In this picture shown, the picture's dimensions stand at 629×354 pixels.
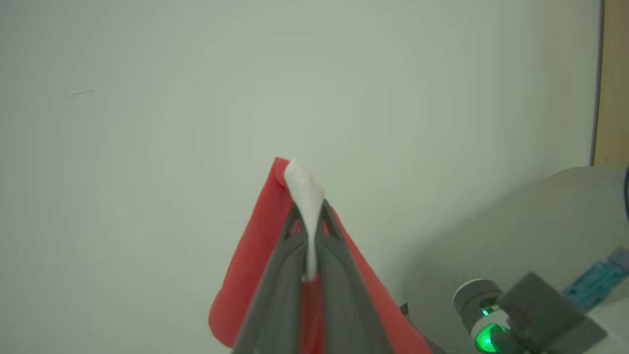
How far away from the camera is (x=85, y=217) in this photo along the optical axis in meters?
0.406

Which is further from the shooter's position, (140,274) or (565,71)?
(565,71)

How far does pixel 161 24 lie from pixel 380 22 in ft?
1.601

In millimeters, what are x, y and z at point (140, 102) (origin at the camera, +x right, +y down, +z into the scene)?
(-309, -123, 421)

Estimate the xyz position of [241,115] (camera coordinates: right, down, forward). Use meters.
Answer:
(-0.149, -0.114, 0.495)

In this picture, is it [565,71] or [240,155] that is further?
[565,71]

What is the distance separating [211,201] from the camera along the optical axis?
0.491m

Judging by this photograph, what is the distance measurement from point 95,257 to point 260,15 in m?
0.559

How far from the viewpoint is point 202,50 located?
0.451 meters

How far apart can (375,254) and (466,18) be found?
0.766 meters

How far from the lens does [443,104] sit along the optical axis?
72.4cm

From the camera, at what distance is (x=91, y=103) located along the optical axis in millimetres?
391

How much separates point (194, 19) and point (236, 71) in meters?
0.114

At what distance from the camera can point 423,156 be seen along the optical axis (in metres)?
0.721

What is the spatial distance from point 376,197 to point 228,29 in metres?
0.532

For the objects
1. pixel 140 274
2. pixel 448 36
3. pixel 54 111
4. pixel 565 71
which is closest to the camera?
pixel 54 111

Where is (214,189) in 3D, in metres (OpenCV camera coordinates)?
(-0.201, 0.038, 0.492)

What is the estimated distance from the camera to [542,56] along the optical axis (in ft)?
3.028

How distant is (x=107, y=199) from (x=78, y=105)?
167 mm

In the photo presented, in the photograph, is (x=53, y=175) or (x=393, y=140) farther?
(x=393, y=140)

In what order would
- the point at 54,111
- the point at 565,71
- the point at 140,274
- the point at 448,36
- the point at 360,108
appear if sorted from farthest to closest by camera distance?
the point at 565,71, the point at 448,36, the point at 360,108, the point at 140,274, the point at 54,111

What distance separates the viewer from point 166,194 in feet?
1.498

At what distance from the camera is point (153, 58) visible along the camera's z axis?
1.380 feet
